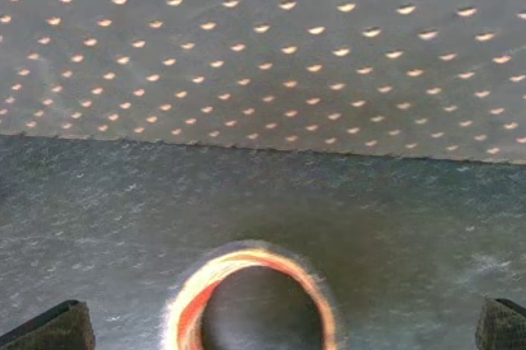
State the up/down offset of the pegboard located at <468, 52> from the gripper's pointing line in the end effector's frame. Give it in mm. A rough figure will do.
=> up 33
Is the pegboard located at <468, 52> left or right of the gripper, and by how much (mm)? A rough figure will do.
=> right 84
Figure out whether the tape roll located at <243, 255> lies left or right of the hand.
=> left
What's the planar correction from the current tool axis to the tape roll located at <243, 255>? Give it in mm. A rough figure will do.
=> left 25 and down 74
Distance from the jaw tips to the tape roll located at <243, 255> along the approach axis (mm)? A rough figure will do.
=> 110
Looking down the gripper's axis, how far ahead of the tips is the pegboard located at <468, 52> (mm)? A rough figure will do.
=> 131
